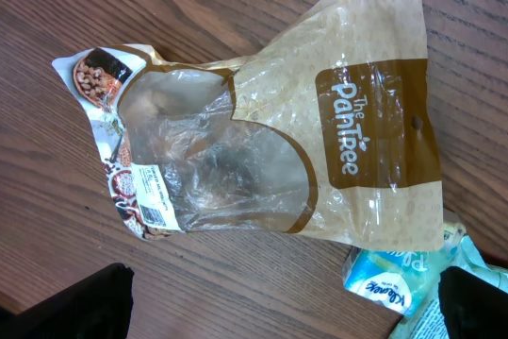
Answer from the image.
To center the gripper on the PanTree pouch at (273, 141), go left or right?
Left

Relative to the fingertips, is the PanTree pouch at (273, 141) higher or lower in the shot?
Higher

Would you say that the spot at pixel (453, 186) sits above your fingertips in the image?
Yes

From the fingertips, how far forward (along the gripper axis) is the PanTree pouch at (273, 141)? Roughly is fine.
Around 4 inches

